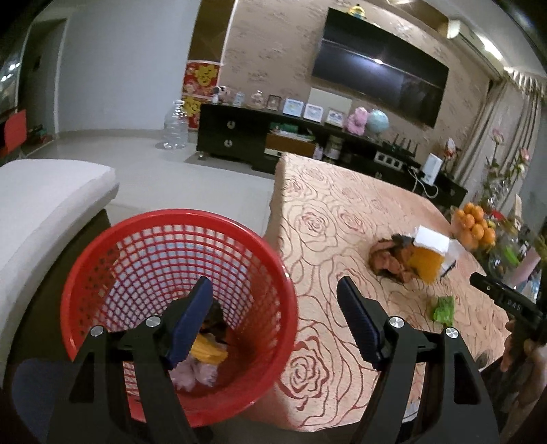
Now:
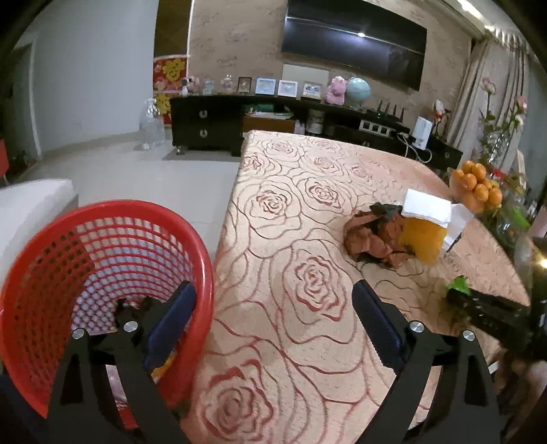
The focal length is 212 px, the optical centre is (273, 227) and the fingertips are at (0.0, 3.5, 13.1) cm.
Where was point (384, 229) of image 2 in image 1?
[399, 253]
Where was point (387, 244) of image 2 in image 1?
[401, 264]
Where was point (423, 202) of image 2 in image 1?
[429, 236]
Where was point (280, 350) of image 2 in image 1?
[331, 331]
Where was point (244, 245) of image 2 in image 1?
[298, 254]
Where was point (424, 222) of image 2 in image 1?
[428, 251]
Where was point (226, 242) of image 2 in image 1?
[285, 250]
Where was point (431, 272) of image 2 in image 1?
[429, 290]
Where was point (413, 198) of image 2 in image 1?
[422, 233]
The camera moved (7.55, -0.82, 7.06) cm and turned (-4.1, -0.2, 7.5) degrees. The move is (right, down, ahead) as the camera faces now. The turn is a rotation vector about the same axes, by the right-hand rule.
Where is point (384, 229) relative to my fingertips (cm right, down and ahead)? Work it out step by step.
In image 1: (399, 253)
Lens distortion: too large to triangulate
Estimated depth ≈ 21.6 cm
Right of the camera ≈ 12.5 cm
Down from the camera ≈ 0.2 cm
From the fingertips = (right, down, depth) − fingertips = (12.5, 0.2, 21.6) − (0.0, 3.5, 13.1) = (12.5, -3.3, 8.5) cm
If I closed now, would that point be between the fingertips? no
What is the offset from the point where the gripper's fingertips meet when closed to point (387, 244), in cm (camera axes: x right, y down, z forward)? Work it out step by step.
In image 1: (401, 264)
Lens distortion: too large to triangulate
Estimated depth ≈ 22.4 cm
Right of the camera ≈ 13.4 cm
Down from the camera ≈ 2.0 cm
From the fingertips = (right, down, depth) − fingertips = (13.4, 2.0, 22.4) − (0.0, 3.5, 13.1) = (13.4, -1.5, 9.3) cm
If I closed now, would that point be between the fingertips? no
